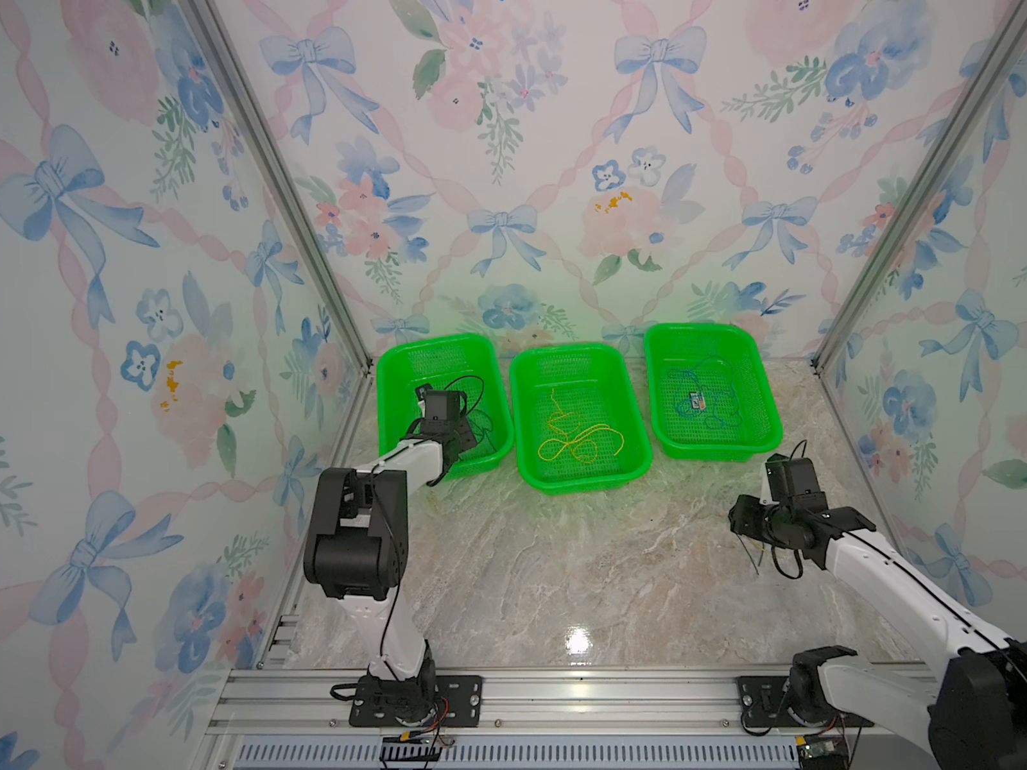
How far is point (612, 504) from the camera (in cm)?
97.9
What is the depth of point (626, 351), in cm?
125.3
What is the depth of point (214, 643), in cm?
75.1
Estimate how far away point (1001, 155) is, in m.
0.762
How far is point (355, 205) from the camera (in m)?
0.951
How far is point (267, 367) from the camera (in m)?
0.880
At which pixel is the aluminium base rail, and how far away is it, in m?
(693, 709), 1.103 m
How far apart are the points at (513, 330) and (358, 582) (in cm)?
80.1
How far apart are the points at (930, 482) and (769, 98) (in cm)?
75.5
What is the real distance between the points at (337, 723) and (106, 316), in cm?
64.7
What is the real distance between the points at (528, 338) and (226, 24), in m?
0.768
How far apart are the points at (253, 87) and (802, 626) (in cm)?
129.8
